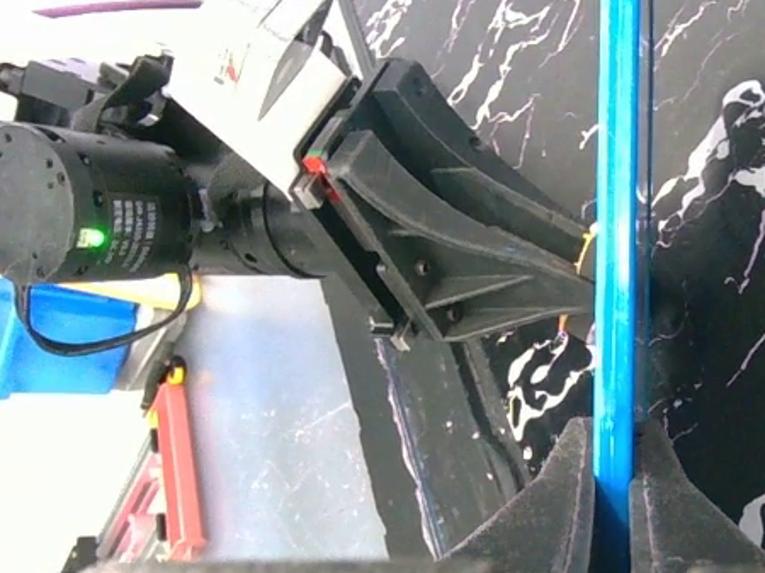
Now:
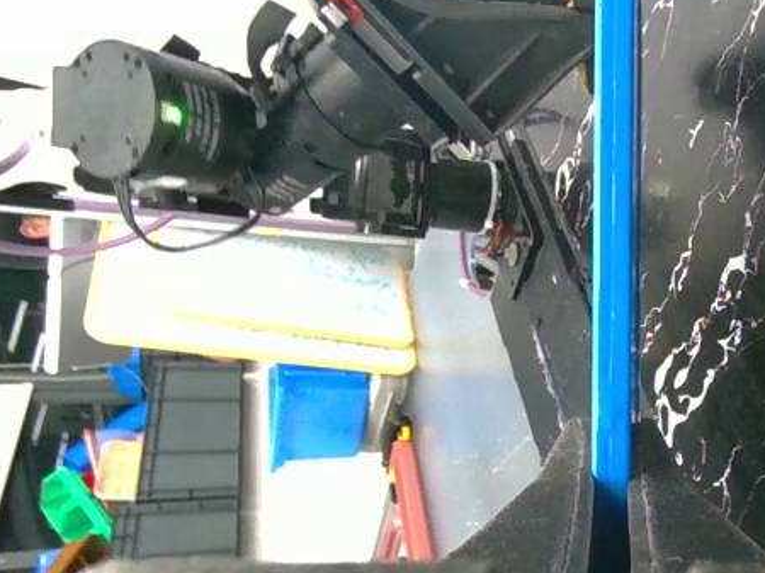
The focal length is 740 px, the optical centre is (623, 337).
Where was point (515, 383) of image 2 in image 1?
[335, 342]
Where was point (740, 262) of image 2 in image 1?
hidden
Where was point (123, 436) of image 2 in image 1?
out of view
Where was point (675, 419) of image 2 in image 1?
[528, 413]
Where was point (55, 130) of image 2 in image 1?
moved
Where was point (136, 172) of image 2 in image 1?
moved
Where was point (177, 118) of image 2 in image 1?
moved
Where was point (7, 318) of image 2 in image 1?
out of view
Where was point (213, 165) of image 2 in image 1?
moved
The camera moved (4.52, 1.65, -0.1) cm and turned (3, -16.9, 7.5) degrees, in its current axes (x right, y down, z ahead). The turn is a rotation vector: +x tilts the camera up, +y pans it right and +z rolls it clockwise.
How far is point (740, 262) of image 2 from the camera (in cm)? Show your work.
In image 1: hidden, so can't triangulate
Depth by eye ≈ 34.5 cm
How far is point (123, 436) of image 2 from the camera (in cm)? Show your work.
In image 1: out of view, so can't triangulate
Depth by eye ≈ 254.2 cm
